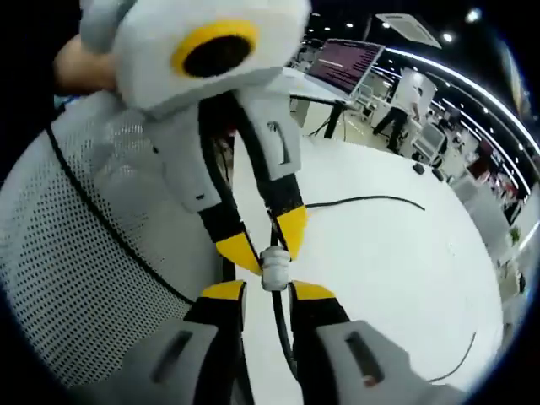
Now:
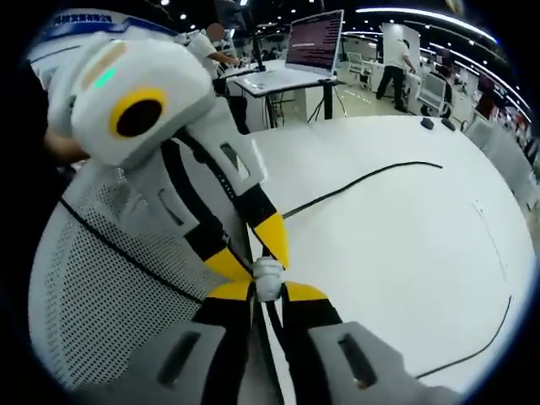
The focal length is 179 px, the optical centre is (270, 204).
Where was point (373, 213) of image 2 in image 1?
[357, 233]
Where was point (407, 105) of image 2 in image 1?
[400, 147]
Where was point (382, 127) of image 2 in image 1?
[377, 160]
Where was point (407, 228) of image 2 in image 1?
[386, 254]
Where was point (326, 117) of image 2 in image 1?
[325, 136]
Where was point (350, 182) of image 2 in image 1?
[340, 200]
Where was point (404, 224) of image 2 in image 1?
[383, 250]
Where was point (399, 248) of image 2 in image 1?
[376, 270]
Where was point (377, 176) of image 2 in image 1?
[365, 202]
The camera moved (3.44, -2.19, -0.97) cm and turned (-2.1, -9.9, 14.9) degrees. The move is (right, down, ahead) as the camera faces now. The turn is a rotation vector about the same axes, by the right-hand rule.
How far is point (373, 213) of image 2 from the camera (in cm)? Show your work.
Match in image 1: (357, 233)
Lens distortion: too large to triangulate
Depth ~ 27.8 cm
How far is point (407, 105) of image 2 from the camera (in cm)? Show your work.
Match in image 1: (400, 147)
Lens distortion: too large to triangulate
Depth ~ 222.4 cm
